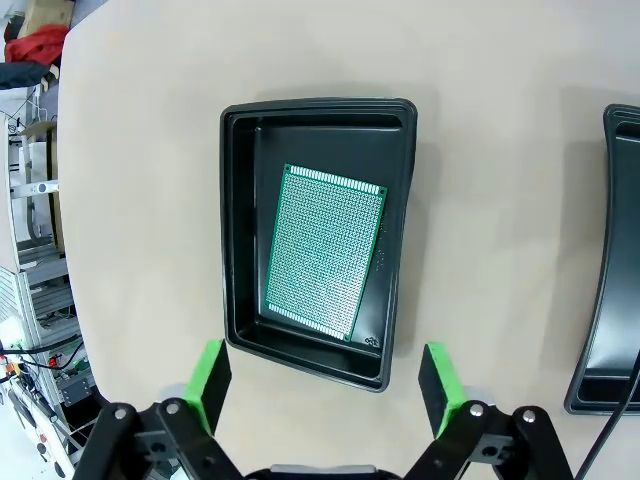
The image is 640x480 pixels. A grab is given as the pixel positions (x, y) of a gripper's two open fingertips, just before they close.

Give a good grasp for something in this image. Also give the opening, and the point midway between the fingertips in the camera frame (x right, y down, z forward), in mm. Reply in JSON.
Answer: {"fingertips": [[363, 263], [439, 276]], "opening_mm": 52, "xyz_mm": [54, 14, 232]}

